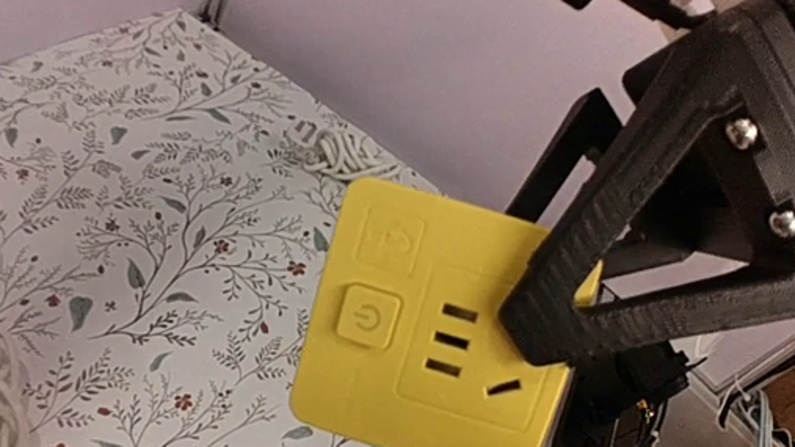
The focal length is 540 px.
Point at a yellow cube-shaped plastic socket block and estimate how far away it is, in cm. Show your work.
Pixel: (411, 370)
Edges: (316, 295), (566, 368)
Size in the image = √((566 - 316)² + (368 - 295)²) = 260 px
Real size ≈ 5.7 cm
Depth = focal length · real size / size in the image = 540 · 5.7 / 260 = 11.8 cm
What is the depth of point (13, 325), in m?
0.351
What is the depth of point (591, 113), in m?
0.166
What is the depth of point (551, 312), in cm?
10.5
